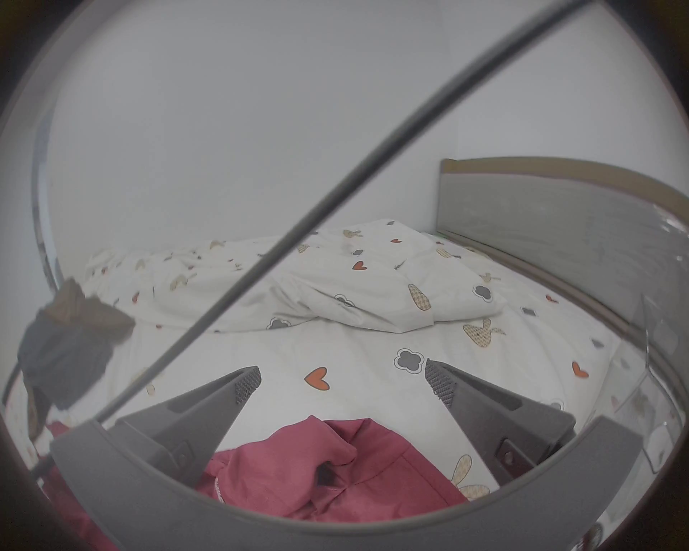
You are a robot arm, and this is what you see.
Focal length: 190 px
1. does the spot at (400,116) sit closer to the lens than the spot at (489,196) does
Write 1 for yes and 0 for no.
0
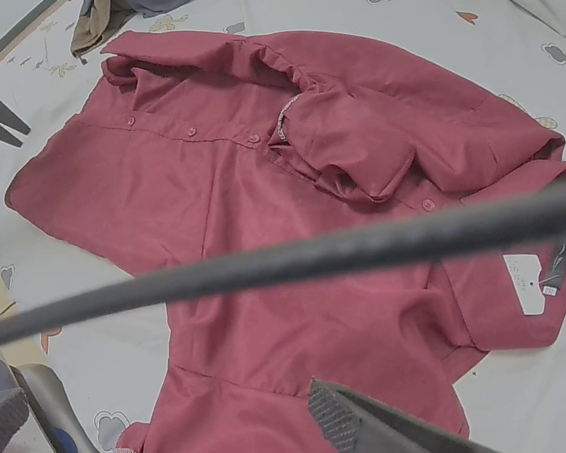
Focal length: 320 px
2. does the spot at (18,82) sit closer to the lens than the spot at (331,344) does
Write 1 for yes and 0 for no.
0
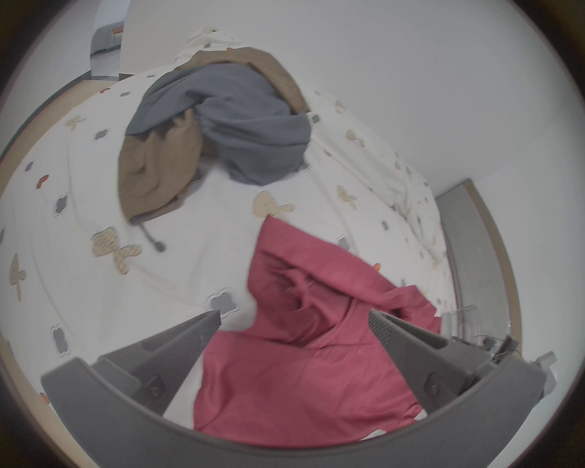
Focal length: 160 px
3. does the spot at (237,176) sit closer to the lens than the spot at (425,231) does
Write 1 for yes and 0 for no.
1
